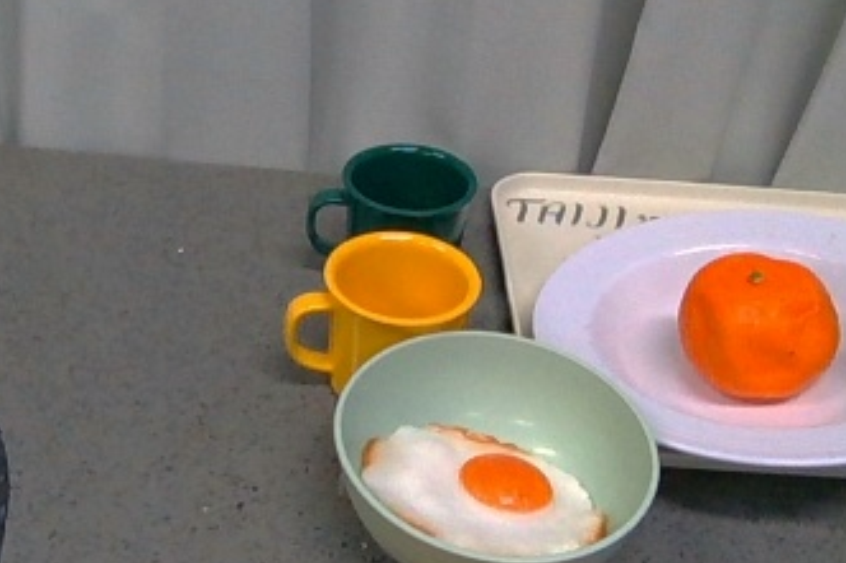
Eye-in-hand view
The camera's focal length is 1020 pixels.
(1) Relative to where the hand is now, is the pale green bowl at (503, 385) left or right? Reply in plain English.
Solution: Right.
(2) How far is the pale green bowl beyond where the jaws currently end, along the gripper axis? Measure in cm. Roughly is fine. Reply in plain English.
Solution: Roughly 30 centimetres ahead of the tips.
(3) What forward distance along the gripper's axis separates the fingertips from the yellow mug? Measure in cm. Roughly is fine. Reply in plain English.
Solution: About 37 centimetres.
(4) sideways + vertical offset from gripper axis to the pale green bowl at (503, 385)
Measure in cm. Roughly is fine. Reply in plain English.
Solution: You'd move 7 centimetres to the right and 22 centimetres down.
